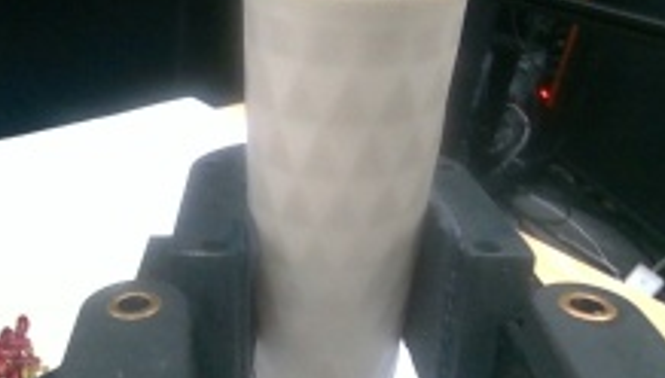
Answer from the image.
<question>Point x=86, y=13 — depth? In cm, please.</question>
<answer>126.2cm, roughly.</answer>
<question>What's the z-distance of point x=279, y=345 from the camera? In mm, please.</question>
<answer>92mm or so.</answer>
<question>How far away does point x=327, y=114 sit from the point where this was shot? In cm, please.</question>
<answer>I'd say 7.3cm.</answer>
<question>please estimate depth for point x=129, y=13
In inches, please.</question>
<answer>Somewhere near 52.8in.</answer>
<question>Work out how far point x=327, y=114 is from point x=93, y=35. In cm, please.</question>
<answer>Somewhere around 134.3cm.</answer>
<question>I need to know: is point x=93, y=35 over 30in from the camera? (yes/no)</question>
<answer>Yes</answer>
